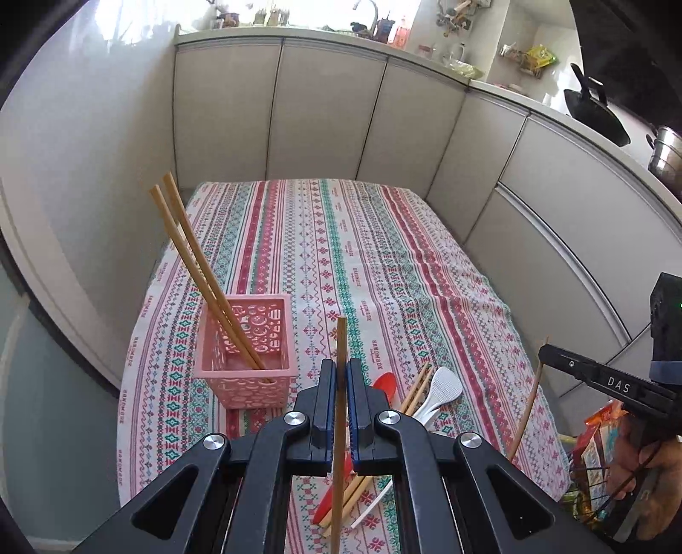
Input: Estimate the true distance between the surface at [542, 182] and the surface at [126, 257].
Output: 128.4 cm
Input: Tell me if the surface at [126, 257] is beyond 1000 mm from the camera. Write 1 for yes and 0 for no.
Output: 0
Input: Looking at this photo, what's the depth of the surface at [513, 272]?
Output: 79.8 cm
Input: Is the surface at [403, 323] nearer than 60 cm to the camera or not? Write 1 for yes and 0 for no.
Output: 1
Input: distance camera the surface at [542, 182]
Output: 61.1 cm
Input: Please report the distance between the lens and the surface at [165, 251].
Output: 37.1 cm
